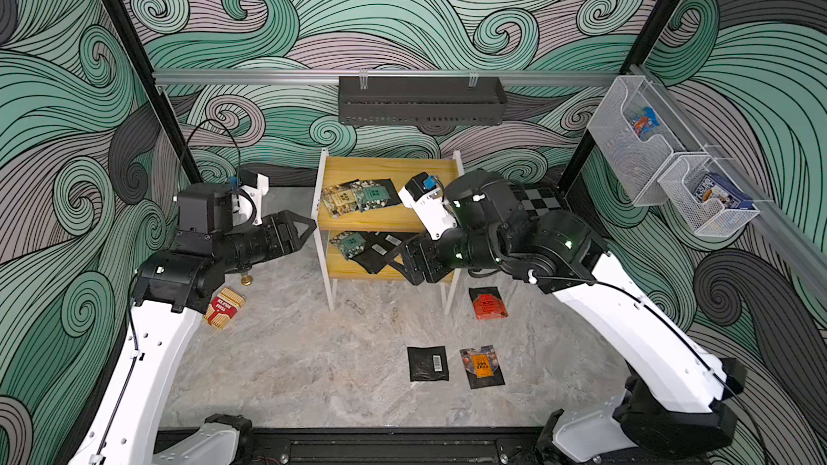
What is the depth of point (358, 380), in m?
0.853
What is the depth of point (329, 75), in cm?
96.3
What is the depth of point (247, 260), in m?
0.559
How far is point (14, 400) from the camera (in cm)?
61.4
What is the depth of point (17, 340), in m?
0.616
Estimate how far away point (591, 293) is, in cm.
39.3
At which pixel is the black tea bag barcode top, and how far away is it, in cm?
(426, 363), 86.9 cm
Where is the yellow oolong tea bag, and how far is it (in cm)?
(339, 199), 74.3 cm
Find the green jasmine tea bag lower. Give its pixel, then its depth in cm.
(350, 243), 88.7 cm
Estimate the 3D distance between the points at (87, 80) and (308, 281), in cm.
65.8
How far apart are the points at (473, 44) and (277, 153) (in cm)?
64.7
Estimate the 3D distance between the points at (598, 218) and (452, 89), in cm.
57.3
